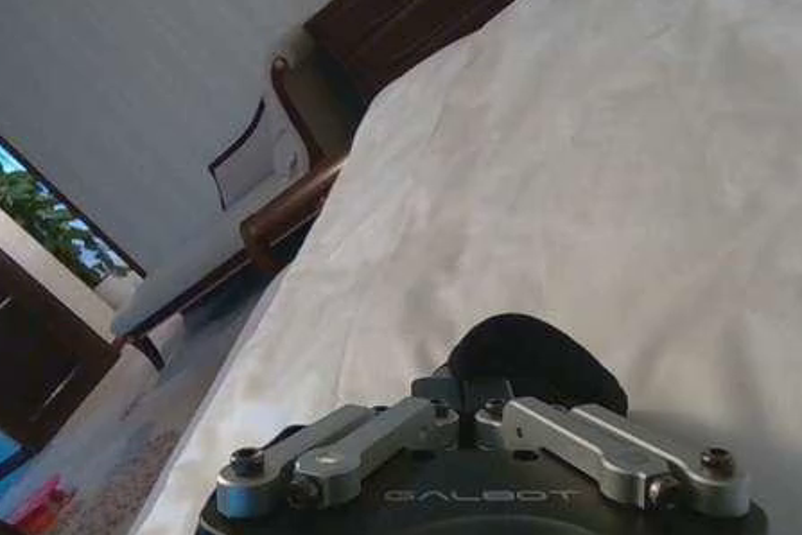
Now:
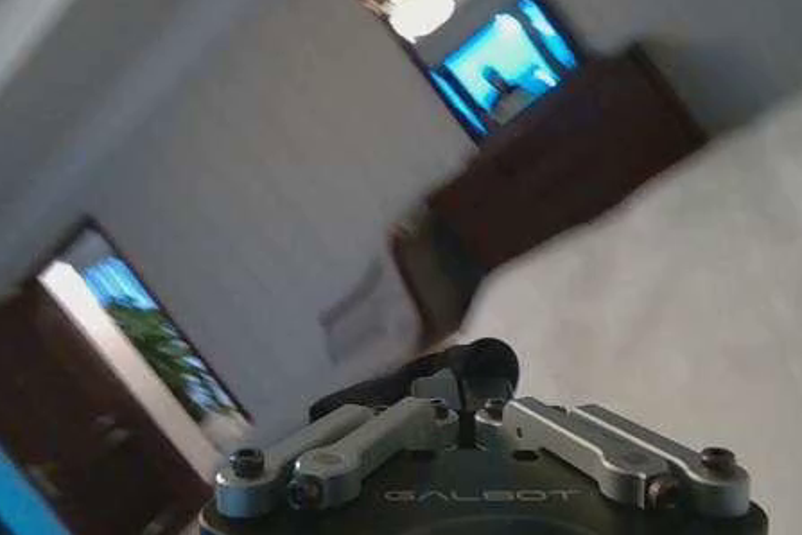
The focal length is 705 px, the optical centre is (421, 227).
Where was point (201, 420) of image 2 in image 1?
[97, 285]
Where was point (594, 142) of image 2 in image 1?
out of view
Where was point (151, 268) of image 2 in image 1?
[14, 127]
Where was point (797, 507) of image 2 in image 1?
[684, 204]
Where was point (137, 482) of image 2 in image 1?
[33, 347]
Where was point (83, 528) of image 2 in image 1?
out of view
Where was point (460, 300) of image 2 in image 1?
[344, 126]
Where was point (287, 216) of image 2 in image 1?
[156, 56]
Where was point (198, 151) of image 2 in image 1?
out of view
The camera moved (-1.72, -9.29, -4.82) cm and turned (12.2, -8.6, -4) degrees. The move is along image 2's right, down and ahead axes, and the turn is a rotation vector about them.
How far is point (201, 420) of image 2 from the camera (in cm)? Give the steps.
Same point in image 1: (97, 285)
Lens distortion: small
With the camera's turn undone = (97, 285) rotated by (-12.2, 8.6, 4) degrees = (200, 414)
Parallax in y = 414 - 420 = -6 px, too small to triangulate
Estimated depth ≈ 562.6 cm
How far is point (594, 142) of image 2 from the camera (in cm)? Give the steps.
Same point in image 1: out of view, so can't triangulate
Estimated depth ≈ 294.0 cm
